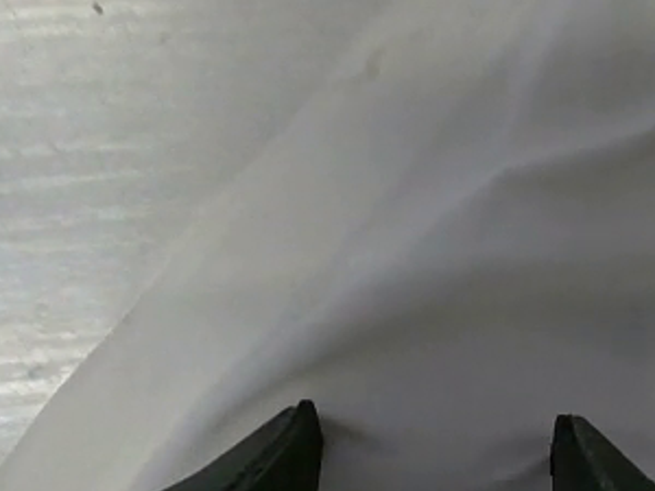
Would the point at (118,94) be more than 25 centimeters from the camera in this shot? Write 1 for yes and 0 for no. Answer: 0
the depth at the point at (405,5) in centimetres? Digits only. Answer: 15.4
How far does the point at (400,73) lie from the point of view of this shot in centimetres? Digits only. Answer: 15.6
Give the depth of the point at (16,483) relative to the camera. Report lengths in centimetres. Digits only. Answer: 16.5
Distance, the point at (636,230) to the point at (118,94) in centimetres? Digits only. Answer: 9.8
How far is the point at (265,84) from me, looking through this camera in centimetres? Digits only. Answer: 15.5
